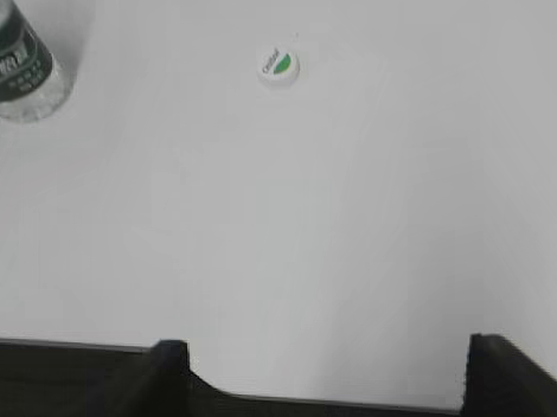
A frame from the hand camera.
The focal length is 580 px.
The distance separating the bottle from the fingertips is 37.0 cm.
In the wrist camera view, aligning the jaws with the cap takes a move of 3.0 cm left and 2.6 cm up.
Measured along the approach axis, the fingertips are short of the cap by 34.9 cm.
